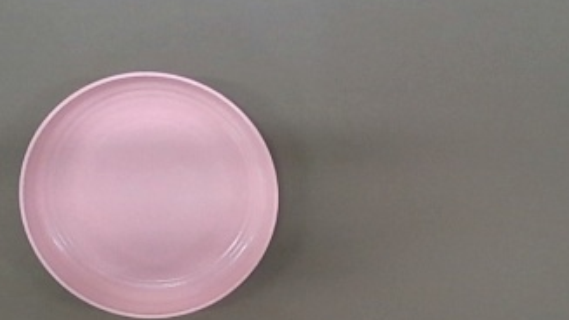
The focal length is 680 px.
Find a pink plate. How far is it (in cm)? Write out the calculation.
Pixel: (150, 193)
Opposite edges: (58, 105), (239, 285)
Span in the image = √((239 - 58)² + (285 - 105)²) = 255 px
Physical span ≈ 19.9 cm
Depth = focal length × physical span / span in the image = 680 × 19.9 / 255 = 53.1 cm
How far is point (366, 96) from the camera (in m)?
0.535
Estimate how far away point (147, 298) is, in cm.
55.2
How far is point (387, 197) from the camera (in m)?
0.555
